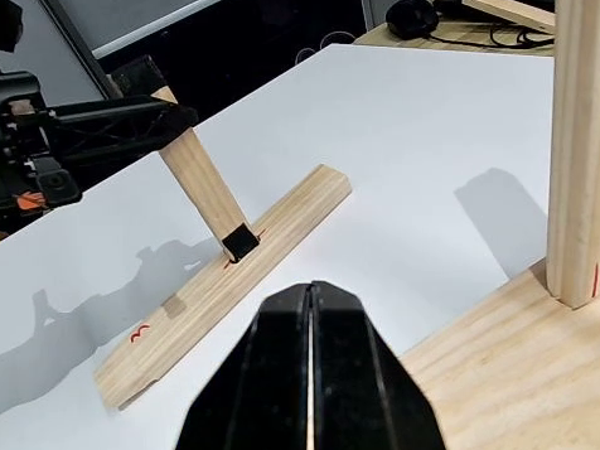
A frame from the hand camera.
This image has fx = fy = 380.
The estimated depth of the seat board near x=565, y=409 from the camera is 0.136 meters.
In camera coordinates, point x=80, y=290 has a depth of 0.353 meters.
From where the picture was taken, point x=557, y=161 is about 0.151 meters away.
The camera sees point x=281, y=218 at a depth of 0.307 meters.
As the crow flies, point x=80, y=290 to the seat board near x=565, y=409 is 0.372 meters.
